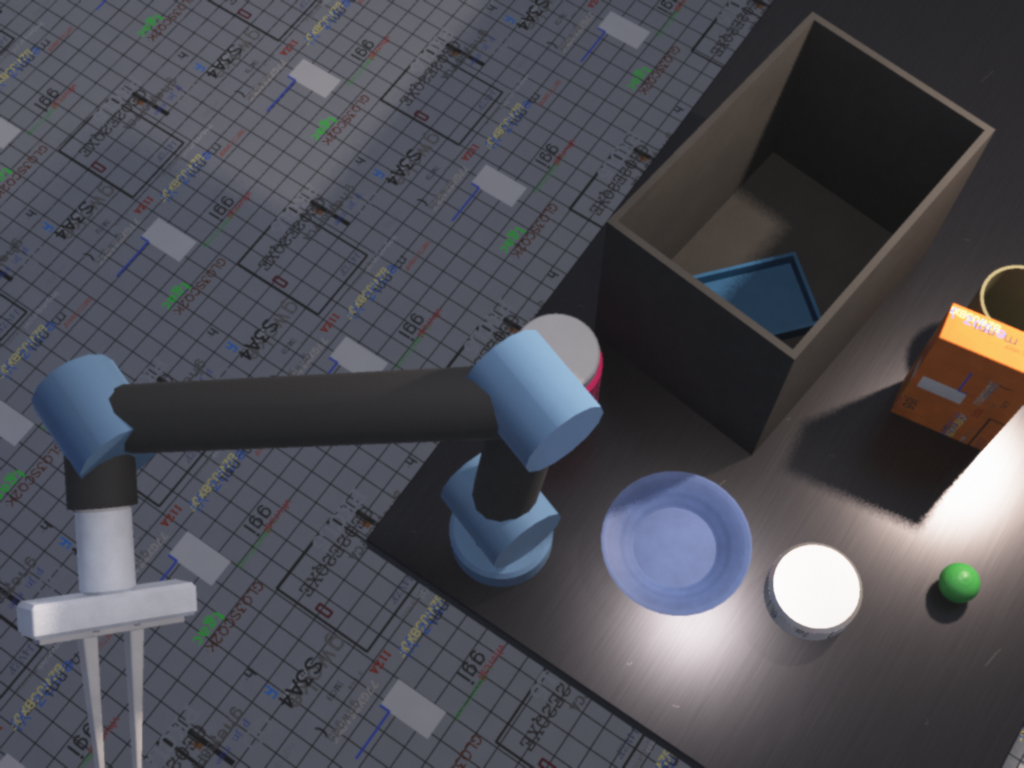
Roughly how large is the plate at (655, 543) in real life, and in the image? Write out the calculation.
Physical size ≈ 14.0 cm
Edge pixels: (601, 543), (751, 543)
Apparent size = 751 − 601 = 150 px
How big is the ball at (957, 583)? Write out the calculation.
Physical size ≈ 3.5 cm
Edge pixels: (938, 583), (979, 583)
Apparent size = 979 − 938 = 41 px
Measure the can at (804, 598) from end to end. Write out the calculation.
Physical size ≈ 8.8 cm
Edge pixels: (778, 625), (846, 557)
Apparent size = √((846 − 778)² + (625 − 557)²) = 96 px
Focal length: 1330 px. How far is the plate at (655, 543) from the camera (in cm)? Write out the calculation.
Depth = focal length × physical size / apparent size = 1330 × 14.0 / 150 = 124.1 cm
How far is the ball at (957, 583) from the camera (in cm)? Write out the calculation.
Depth = focal length × physical size / apparent size = 1330 × 3.5 / 41 = 113.5 cm
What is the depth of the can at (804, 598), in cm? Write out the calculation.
Depth = focal length × physical size / apparent size = 1330 × 8.8 / 96 = 121.9 cm
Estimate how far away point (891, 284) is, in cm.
131.5
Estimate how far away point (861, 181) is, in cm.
136.4
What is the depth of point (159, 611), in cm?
109.1
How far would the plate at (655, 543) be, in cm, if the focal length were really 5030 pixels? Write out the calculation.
Depth = focal length × physical size / apparent size = 5030 × 14.0 / 150 = 469.5 cm
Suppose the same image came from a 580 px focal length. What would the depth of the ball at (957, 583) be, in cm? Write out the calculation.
Depth = focal length × physical size / apparent size = 580 × 3.5 / 41 = 49.5 cm
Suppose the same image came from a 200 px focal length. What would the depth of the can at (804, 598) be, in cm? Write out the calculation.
Depth = focal length × physical size / apparent size = 200 × 8.8 / 96 = 18.3 cm
